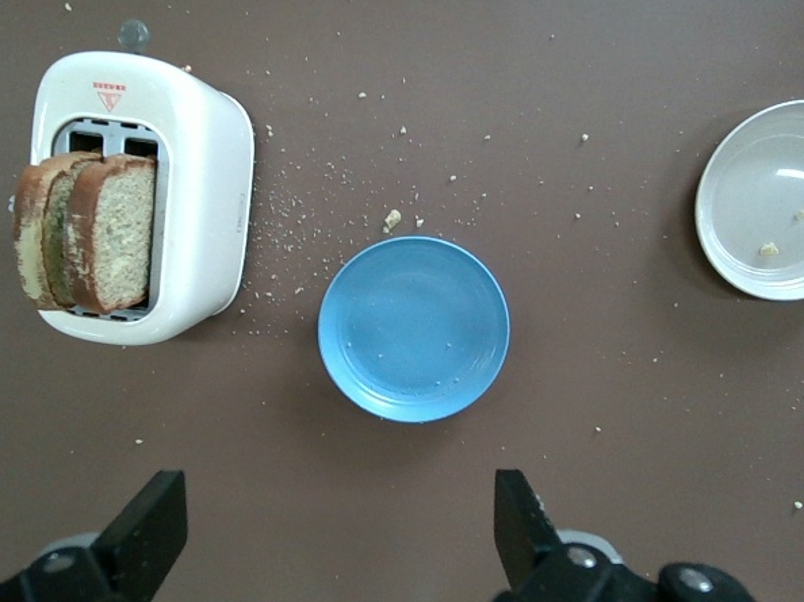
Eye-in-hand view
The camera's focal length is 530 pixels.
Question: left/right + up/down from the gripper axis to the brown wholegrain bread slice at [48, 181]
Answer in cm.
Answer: Left: 19.7 centimeters, then up: 11.1 centimeters

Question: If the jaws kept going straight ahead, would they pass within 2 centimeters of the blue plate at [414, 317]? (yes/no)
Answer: No

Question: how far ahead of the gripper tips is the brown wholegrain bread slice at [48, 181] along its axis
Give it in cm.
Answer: 17.5 centimeters

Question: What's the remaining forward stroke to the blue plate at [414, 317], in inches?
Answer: 15.5 inches

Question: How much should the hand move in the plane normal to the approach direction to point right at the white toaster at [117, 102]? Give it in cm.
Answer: Left: 17.8 centimeters, then up: 17.4 centimeters

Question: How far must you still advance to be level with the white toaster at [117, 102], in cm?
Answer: 23.0 centimeters

